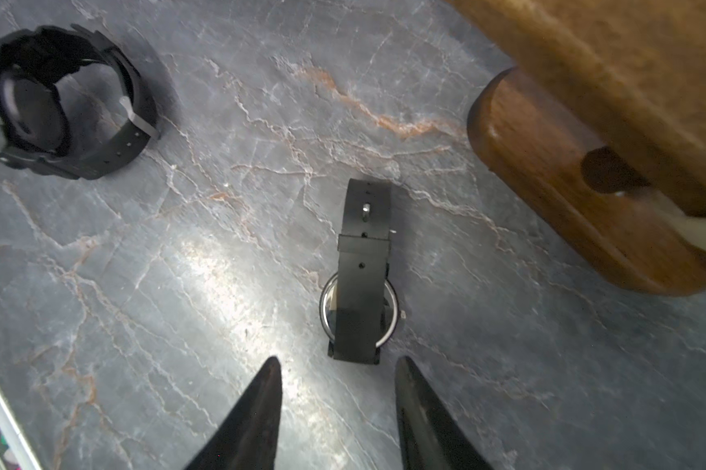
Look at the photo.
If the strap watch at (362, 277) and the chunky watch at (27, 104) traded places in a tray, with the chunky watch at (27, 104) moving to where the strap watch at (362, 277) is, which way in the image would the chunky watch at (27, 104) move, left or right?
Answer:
right
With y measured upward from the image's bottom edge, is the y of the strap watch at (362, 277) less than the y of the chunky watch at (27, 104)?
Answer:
yes
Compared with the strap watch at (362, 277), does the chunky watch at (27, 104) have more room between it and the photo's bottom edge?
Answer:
yes
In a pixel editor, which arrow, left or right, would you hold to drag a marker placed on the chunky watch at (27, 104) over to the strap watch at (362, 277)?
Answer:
right
